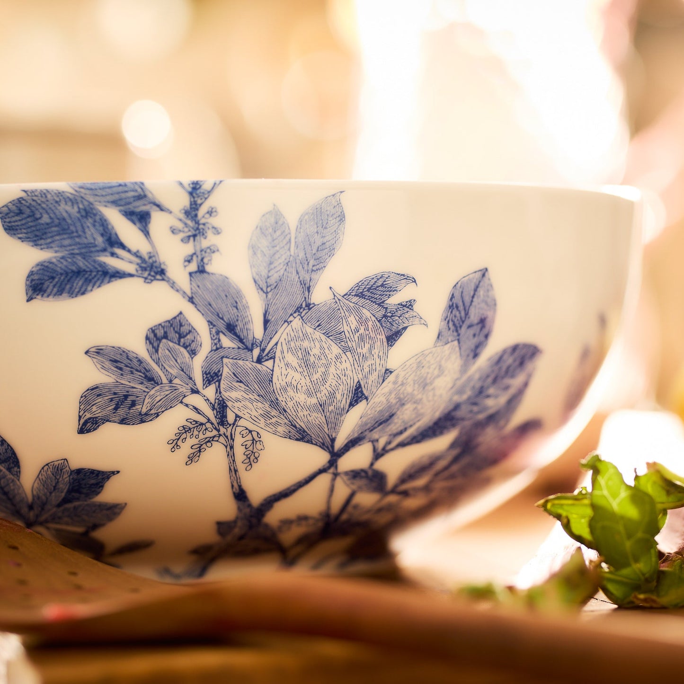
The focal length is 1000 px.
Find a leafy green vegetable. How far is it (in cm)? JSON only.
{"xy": [546, 592], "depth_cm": 25.6}
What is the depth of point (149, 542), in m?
0.348
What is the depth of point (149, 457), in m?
0.326
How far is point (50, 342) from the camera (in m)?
0.318
